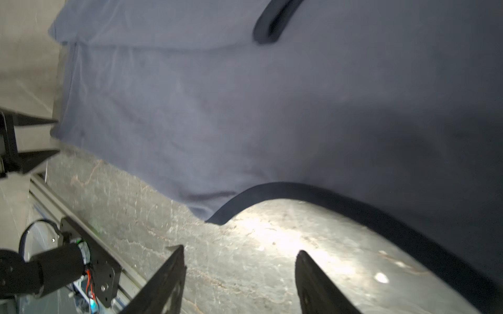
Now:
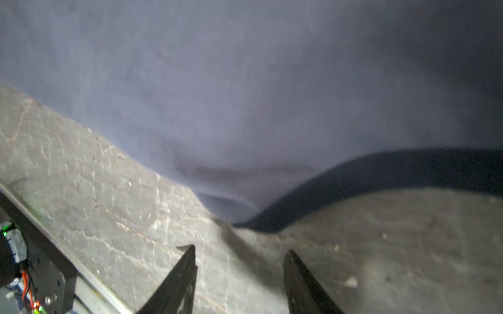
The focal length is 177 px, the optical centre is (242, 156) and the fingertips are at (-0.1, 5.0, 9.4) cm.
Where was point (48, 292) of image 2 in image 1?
[103, 283]
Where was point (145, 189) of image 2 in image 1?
[164, 209]
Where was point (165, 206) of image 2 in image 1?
[175, 218]
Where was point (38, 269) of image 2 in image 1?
[96, 269]
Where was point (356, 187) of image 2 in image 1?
[267, 196]
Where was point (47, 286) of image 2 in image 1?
[102, 279]
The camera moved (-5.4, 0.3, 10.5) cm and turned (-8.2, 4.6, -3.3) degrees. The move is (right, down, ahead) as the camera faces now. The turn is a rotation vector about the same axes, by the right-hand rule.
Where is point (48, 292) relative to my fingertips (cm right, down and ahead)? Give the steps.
In image 1: (103, 283)
Lens distortion: small, but non-square pixels can throw off triangulation
Depth by eye ≈ 19.6 cm
Right of the camera ≈ -21.6 cm
Down from the camera ≈ 14.2 cm
Offset = (right, down, depth) - fingertips = (-21.6, 14.2, 19.6) - (-0.1, 5.0, 9.4) = (-21.5, 9.2, 10.2) cm
Would the fingertips close on that exact spot? no
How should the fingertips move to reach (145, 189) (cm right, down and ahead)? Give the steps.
In image 1: (164, 209)
Lens distortion: small, but non-square pixels can throw off triangulation
Depth by eye ≈ 13.3 cm
Right of the camera ≈ -7.3 cm
Down from the camera ≈ 2.3 cm
Offset = (right, down, depth) - fingertips = (-7.3, 2.3, 13.3) - (-0.1, 5.0, 9.4) = (-7.2, -2.7, 3.9) cm
Would the fingertips close on that exact spot? no
